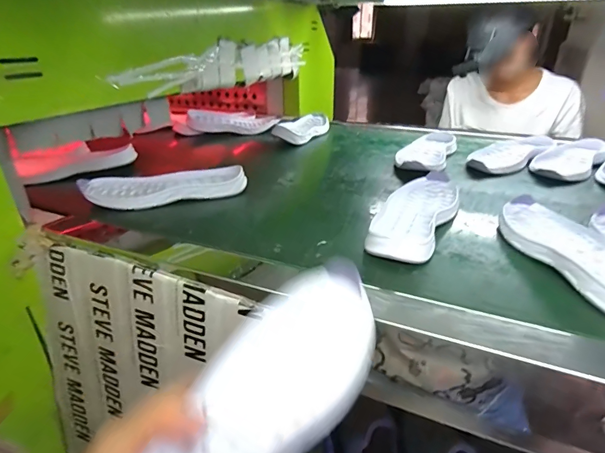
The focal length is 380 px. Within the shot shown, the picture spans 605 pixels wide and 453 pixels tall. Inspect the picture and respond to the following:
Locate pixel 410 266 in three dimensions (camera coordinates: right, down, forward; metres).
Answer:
(0.109, 0.040, 0.378)

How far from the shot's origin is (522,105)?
4.009ft

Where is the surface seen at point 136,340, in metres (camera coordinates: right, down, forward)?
(-0.178, 0.122, 0.409)

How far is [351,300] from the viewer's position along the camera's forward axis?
0.264 m

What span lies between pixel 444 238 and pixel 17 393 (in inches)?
21.14

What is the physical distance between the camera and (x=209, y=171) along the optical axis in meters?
0.584

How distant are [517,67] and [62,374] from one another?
129.6 centimetres

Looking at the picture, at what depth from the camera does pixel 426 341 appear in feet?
2.333

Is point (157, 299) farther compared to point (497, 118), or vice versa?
point (497, 118)

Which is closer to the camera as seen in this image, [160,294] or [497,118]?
[160,294]

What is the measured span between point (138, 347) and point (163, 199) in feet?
0.658

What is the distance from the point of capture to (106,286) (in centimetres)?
41.1

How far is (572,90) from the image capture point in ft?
3.791

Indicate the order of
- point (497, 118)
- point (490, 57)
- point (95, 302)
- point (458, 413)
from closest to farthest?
point (95, 302) → point (458, 413) → point (490, 57) → point (497, 118)

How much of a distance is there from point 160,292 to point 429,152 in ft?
1.809

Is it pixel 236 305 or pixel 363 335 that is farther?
pixel 236 305

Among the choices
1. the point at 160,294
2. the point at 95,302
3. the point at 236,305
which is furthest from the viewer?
the point at 95,302

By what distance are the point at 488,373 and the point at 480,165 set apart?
351 millimetres

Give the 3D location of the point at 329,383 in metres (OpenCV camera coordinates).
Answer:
(0.017, 0.099, 0.238)

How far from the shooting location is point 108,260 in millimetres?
397

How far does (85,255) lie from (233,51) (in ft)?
1.610

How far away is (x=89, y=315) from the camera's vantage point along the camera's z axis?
0.432 metres

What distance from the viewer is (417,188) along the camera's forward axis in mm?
532
